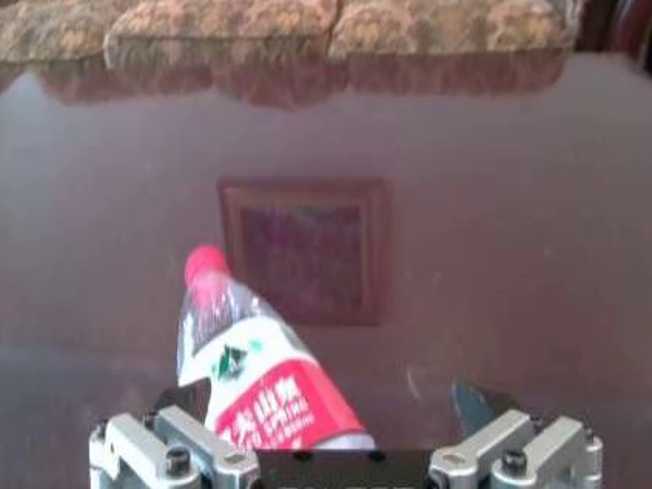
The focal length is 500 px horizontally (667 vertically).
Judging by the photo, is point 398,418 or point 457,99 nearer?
point 398,418

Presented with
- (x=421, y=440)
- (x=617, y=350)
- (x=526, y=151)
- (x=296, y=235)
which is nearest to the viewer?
(x=421, y=440)

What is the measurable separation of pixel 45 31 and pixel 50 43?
4.3 cm

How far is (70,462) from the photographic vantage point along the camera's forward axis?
310mm

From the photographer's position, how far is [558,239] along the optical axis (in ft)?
1.49

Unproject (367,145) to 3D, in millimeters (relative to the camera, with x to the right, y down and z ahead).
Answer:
(47, -87, 592)

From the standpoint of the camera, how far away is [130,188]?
0.55 meters

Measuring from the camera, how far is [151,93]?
74.5 centimetres

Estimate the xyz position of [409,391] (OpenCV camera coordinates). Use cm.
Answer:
(5.5, 7.4, 34.2)

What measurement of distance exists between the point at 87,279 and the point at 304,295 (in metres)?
0.20

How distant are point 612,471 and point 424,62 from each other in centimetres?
56.4

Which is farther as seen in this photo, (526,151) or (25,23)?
(25,23)

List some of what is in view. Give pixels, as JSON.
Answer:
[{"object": "bottle", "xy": [259, 383]}]

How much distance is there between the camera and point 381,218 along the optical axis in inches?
19.27

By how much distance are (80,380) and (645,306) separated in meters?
0.42

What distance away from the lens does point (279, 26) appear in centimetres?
113.0

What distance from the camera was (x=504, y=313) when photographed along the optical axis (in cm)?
39.2

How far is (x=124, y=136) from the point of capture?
2.116 ft
